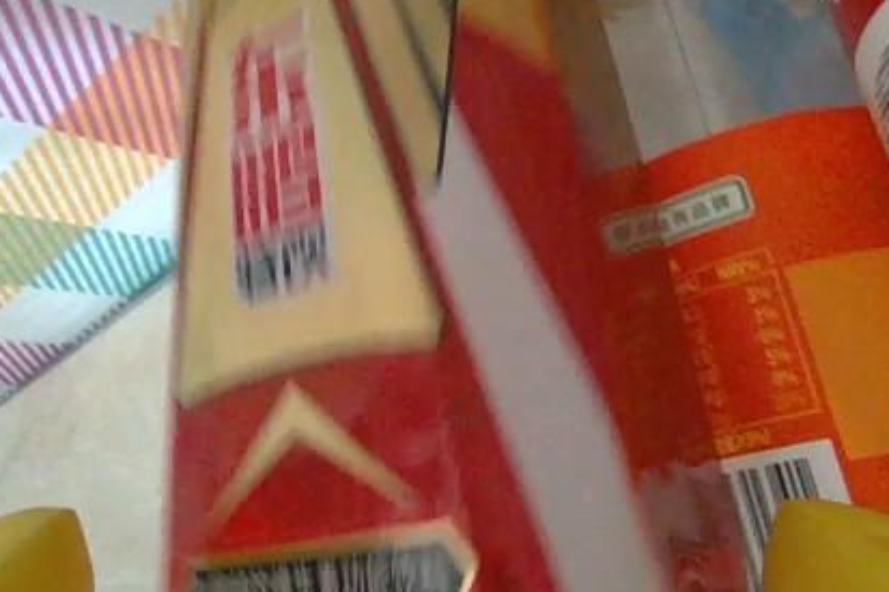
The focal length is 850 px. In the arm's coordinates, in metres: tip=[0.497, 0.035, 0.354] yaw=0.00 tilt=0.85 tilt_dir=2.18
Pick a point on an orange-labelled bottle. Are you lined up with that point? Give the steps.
Orange-labelled bottle: pixel (743, 291)
Spot straight below the gripper: (423, 547)
Offset right in the image ≈ 0.025 m
Offset up in the image ≈ 0.031 m
Image right, in the arm's axes = (cos(yaw), sin(yaw)) = (cos(0.00), sin(0.00)) = (1.000, 0.000)
Image up, in the arm's axes = (-sin(yaw), cos(yaw)) = (0.000, 1.000)
Move = offset right × image right + offset up × image up = 0.025 × (1.000, 0.000) + 0.031 × (0.000, 1.000) = (0.025, 0.031) m
Goal = tip + move = (0.497, 0.035) + (0.025, 0.031) = (0.522, 0.066) m
Distance to move = √(0.025² + 0.031²) = 0.040 m
Lined up (within 0.02 m)? 0.040 ≥ 0.02, so no
